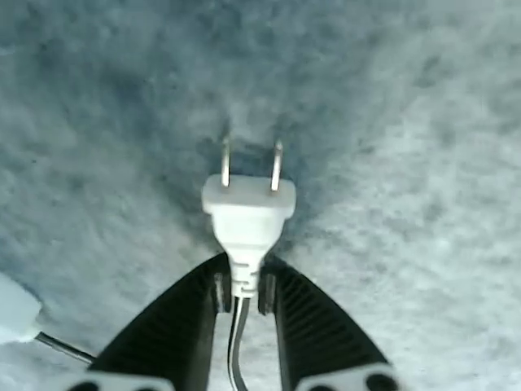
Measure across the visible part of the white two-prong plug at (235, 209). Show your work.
Actual span ≈ 2.4 cm
Edge pixels: (202, 194), (281, 231)
Span in pixels = √((281 - 202)² + (231 - 194)²) = 87 px
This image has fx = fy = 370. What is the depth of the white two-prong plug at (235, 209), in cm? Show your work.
Depth = focal length × actual span / span in pixels = 370 × 2.4 / 87 = 10.2 cm
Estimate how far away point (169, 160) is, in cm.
10.6
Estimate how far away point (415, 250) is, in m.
0.119
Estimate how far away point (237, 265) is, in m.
0.110
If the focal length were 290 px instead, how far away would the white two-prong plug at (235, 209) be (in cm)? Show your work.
Depth = focal length × actual span / span in pixels = 290 × 2.4 / 87 = 8.0 cm
